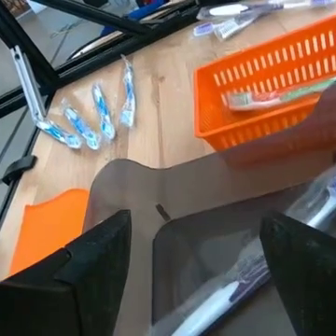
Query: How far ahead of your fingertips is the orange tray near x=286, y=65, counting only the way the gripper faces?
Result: 8.7 in
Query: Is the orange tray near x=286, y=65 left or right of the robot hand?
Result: right
